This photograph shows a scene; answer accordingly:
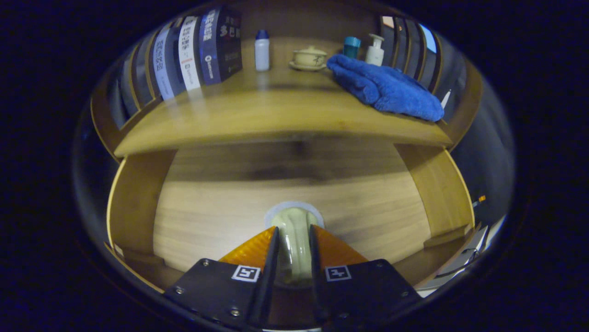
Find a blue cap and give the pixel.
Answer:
(262, 34)

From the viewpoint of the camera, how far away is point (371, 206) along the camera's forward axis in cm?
21.3

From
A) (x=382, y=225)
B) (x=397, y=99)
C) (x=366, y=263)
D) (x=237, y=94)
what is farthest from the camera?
(x=382, y=225)

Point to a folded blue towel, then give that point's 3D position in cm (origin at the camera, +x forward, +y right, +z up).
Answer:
[384,85], at (12.7, 10.2, 11.7)

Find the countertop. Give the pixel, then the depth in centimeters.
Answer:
[276, 115], 13.4 centimeters

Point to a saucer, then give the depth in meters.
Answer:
(308, 68), 0.252 meters

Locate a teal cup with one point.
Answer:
[352,46]

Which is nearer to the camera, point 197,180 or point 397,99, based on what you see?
point 397,99

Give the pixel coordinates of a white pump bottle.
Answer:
[375,50]

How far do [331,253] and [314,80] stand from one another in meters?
0.280

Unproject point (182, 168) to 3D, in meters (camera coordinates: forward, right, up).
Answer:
(0.232, -0.227, 0.007)

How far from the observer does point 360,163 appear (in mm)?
264

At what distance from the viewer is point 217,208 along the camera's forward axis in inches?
7.70

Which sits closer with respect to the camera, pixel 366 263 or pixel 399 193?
pixel 366 263

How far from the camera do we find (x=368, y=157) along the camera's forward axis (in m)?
0.275

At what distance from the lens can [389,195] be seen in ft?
0.744

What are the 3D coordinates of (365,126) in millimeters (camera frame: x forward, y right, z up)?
(133, 67, 52)

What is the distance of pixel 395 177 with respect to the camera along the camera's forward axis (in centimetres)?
25.0

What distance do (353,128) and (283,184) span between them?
0.142 m

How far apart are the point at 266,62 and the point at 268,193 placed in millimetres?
318

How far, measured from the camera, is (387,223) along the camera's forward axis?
7.72 inches

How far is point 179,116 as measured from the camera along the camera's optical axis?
139 millimetres

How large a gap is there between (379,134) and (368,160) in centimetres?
15.3
